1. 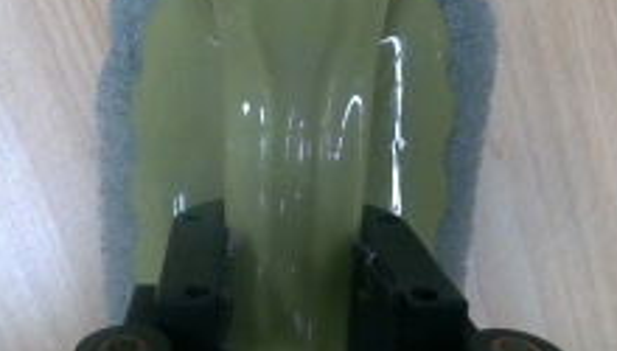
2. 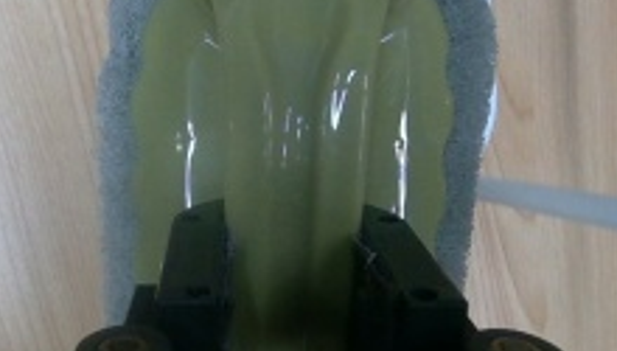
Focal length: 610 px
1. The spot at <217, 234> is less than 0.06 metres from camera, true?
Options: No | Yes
No
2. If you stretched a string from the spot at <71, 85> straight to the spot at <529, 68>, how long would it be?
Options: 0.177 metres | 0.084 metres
0.177 metres
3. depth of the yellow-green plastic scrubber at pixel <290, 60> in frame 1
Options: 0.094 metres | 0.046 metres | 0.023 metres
0.094 metres
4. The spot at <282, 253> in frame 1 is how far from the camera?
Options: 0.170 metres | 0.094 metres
0.094 metres
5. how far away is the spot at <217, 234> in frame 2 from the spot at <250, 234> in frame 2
0.006 metres
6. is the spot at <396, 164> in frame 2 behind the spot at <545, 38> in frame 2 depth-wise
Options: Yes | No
No
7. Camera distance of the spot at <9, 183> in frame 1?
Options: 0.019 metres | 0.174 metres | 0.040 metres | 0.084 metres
0.174 metres
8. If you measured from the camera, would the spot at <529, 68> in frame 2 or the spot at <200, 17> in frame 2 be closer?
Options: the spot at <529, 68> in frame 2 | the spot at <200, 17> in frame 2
the spot at <200, 17> in frame 2
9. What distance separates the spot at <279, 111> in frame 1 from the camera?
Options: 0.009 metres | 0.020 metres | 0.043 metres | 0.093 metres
0.093 metres
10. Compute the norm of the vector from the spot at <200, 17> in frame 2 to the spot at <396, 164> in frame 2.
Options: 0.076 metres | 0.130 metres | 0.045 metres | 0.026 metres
0.045 metres
